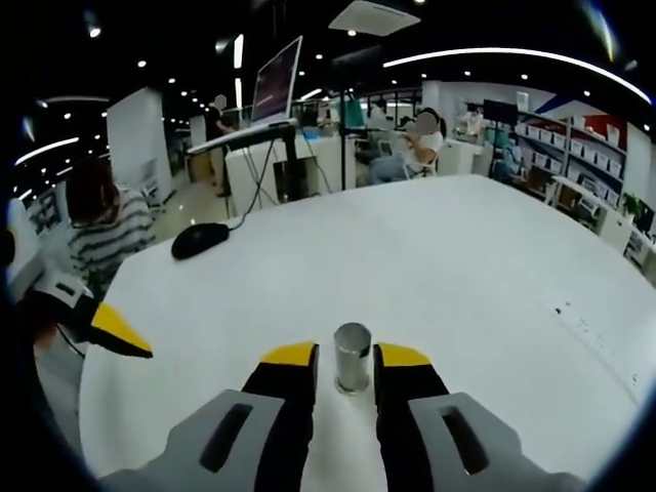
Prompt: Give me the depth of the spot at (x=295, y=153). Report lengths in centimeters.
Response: 67.8

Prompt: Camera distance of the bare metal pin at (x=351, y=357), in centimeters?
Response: 10.1

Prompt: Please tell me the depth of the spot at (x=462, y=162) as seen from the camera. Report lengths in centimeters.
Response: 267.9

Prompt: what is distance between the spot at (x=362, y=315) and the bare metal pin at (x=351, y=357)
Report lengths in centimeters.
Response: 9.7

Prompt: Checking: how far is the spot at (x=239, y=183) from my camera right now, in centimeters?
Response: 177.0

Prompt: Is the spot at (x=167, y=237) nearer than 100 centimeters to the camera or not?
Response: no

